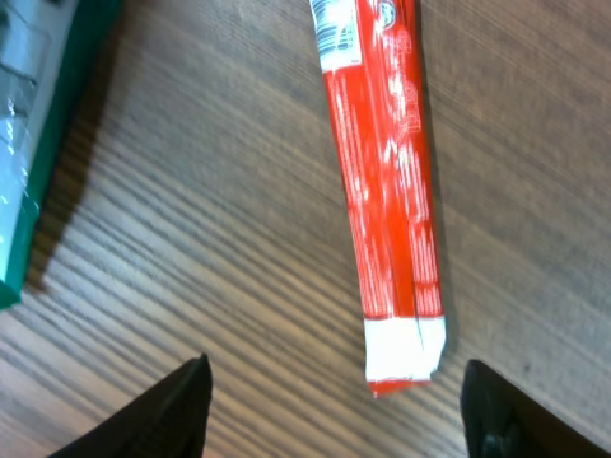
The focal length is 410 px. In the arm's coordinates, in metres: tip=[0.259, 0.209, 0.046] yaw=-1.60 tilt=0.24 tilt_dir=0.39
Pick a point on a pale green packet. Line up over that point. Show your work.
Pale green packet: at (10, 71)
Spot straight below the gripper: (352, 290)
Error right in the image: about -0.108 m
Error up in the image: about 0.075 m
Image right, in the arm's axes = (cos(yaw), sin(yaw)) = (cos(-1.60), sin(-1.60)) = (-0.029, -1.000)
Image up, in the arm's axes = (-sin(yaw), cos(yaw)) = (1.000, -0.029)
Move = error right * image right + error up * image up = -0.108 * (-0.029, -1.000) + 0.075 * (1.000, -0.029) = (0.078, 0.106) m
New position = tip + move = (0.259, 0.209) + (0.078, 0.106) = (0.337, 0.315) m
Length of the move = sqrt(0.078^2 + 0.106^2) = 0.132 m
Lined up already (within 0.02 m)? 0.132 >= 0.02, so no
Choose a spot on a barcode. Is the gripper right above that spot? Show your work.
Barcode: at (344, 20)
Spot straight below the gripper: (352, 290)
Error right in the image: about -0.003 m
Error up in the image: about 0.090 m
Image right, in the arm's axes = (cos(yaw), sin(yaw)) = (cos(-1.60), sin(-1.60)) = (-0.029, -1.000)
Image up, in the arm's axes = (-sin(yaw), cos(yaw)) = (1.000, -0.029)
Move = error right * image right + error up * image up = -0.003 * (-0.029, -1.000) + 0.090 * (1.000, -0.029) = (0.090, 0.000) m
New position = tip + move = (0.259, 0.209) + (0.090, 0.000) = (0.349, 0.209) m
Length of the move = sqrt(0.090^2 + 0.000^2) = 0.090 m
Lined up (within 0.02 m)? 0.090 >= 0.02, so no
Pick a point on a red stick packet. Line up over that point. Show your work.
Red stick packet: at (367, 31)
Spot straight below the gripper: (352, 290)
Error right in the image: about 0.004 m
Error up in the image: about 0.086 m
Image right, in the arm's axes = (cos(yaw), sin(yaw)) = (cos(-1.60), sin(-1.60)) = (-0.029, -1.000)
Image up, in the arm's axes = (-sin(yaw), cos(yaw)) = (1.000, -0.029)
Move = error right * image right + error up * image up = 0.004 * (-0.029, -1.000) + 0.086 * (1.000, -0.029) = (0.086, -0.006) m
New position = tip + move = (0.259, 0.209) + (0.086, -0.006) = (0.345, 0.203) m
Length of the move = sqrt(0.086^2 + (-0.006)^2) = 0.086 m
Lined up already (within 0.02 m)? 0.086 >= 0.02, so no
